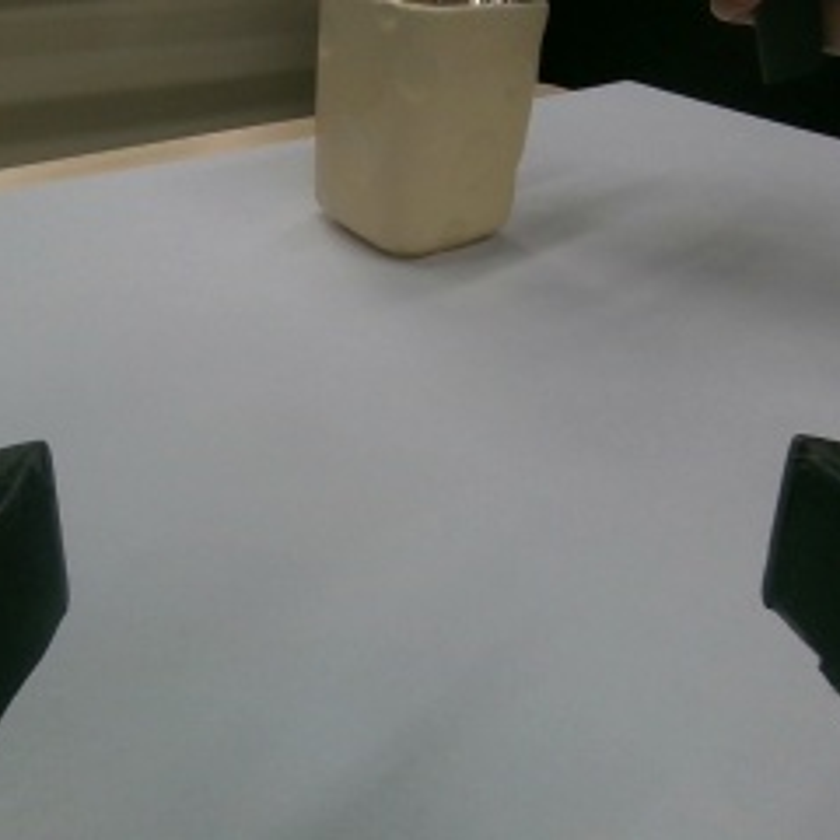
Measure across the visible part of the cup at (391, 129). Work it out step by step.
True size ≈ 9.7 cm
Edges: (316, 129), (526, 129)
Size in pixels = 526 - 316 = 210 px
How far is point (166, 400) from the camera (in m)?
0.266
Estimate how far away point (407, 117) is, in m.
0.316
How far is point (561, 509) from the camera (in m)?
0.232
